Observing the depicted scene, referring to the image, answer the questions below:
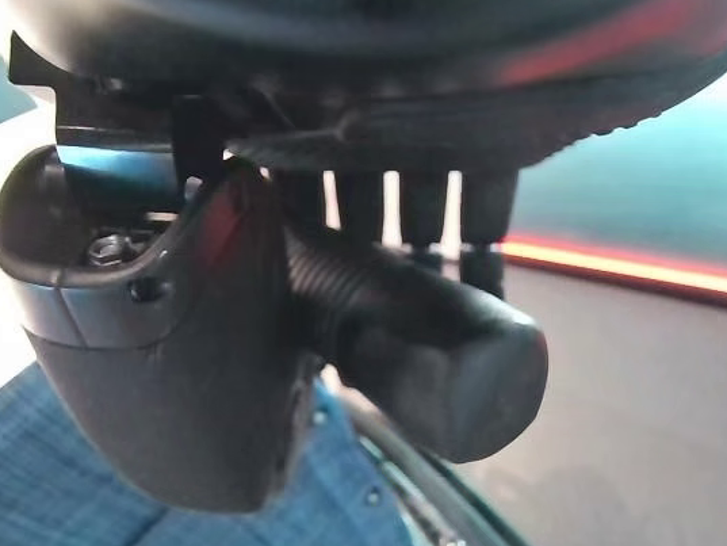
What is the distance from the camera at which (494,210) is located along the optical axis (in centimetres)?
11.1

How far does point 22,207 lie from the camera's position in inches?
2.39

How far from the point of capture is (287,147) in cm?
7.4

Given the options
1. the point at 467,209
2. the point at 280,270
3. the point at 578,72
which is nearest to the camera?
the point at 578,72

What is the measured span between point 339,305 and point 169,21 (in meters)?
0.051

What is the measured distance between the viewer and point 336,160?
0.257 ft

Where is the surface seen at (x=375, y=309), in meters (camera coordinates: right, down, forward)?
(0.002, 0.007, 0.080)

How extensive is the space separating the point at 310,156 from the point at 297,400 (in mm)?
50

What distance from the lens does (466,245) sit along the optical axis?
11.5cm

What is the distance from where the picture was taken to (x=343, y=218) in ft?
0.392

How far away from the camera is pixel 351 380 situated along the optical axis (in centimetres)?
8.2

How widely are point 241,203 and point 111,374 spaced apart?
0.103 ft

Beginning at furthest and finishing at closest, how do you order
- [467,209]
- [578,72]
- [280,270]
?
[467,209], [280,270], [578,72]

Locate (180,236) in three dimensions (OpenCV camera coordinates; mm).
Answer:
(-24, -5, 55)

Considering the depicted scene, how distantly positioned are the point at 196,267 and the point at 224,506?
0.050 meters

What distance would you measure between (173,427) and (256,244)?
0.032 m

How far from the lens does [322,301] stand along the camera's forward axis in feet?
0.277

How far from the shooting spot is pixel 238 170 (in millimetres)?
66

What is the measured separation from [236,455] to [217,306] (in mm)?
30

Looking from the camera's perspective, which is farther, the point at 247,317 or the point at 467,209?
the point at 467,209

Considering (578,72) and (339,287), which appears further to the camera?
(339,287)

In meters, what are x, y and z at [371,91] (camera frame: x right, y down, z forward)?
(0.001, -0.024, 0.055)
